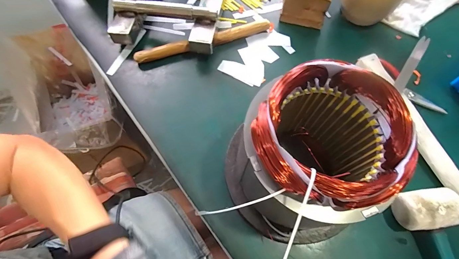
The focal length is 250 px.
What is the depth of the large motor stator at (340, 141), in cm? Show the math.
Opposite edges: (226, 153), (418, 153)
Actual size ≈ 22.2 cm
Size in pixels = 418 − 226 = 192 px
Distance from the camera = focal length × actual size ÷ size in pixels = 250 × 22.2 ÷ 192 = 28.9 cm
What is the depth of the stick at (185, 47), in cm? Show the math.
Opposite edges: (133, 59), (271, 24)
Actual size ≈ 25.8 cm
Size in pixels = √((271 − 133)² + (59 − 24)²) = 142 px
Distance from the camera = focal length × actual size ÷ size in pixels = 250 × 25.8 ÷ 142 = 45.4 cm
